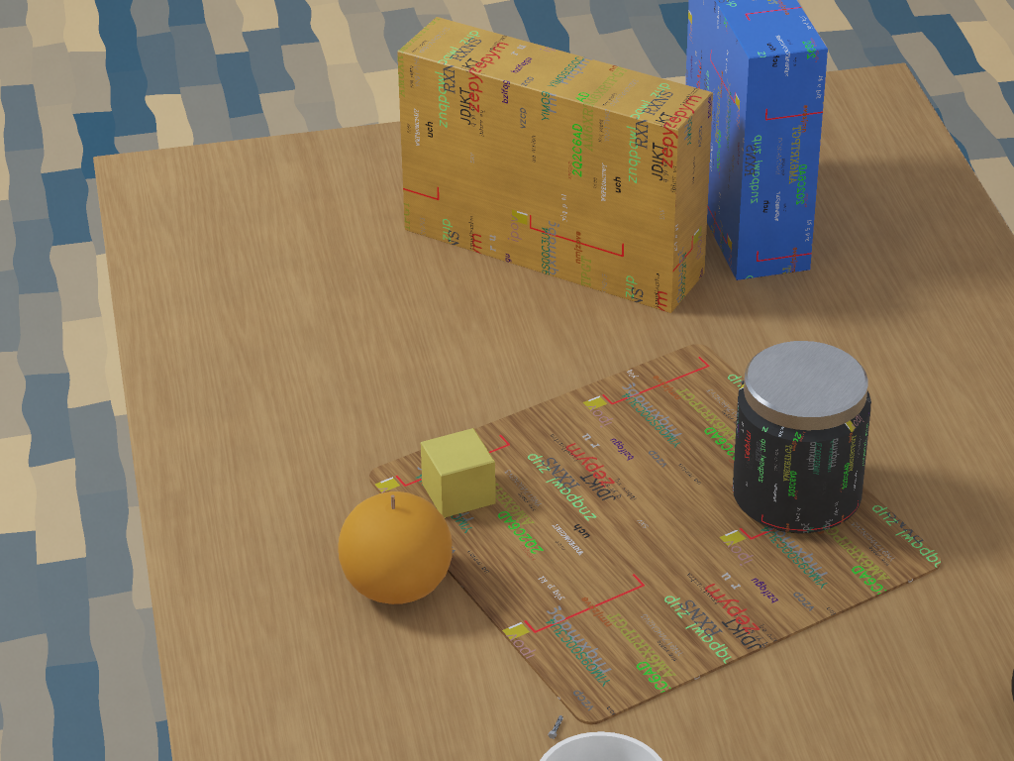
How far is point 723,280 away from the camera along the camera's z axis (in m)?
1.952

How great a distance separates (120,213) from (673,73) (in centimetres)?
175.9

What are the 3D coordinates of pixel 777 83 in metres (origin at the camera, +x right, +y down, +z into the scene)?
(0.199, -0.218, 1.848)

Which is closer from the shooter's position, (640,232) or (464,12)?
(640,232)

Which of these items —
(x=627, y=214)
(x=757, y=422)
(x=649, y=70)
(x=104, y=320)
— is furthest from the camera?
(x=649, y=70)

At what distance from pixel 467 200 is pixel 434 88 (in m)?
0.097

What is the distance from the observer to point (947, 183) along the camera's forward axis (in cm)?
205.5

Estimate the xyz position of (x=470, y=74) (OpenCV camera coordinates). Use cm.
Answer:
(-2.7, -22.9, 188.5)

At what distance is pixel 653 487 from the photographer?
1.757m

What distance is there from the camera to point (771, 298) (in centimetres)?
193.3

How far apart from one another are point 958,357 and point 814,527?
240 mm

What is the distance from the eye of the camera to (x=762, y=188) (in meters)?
1.903

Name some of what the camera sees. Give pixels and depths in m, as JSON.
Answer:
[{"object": "cube", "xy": [457, 473], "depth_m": 1.712}]

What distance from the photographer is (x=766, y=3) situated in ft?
6.201

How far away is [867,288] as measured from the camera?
194.2cm

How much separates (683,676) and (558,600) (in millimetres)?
106

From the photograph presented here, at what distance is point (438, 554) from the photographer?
64.46 inches

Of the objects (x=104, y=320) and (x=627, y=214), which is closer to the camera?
(x=627, y=214)
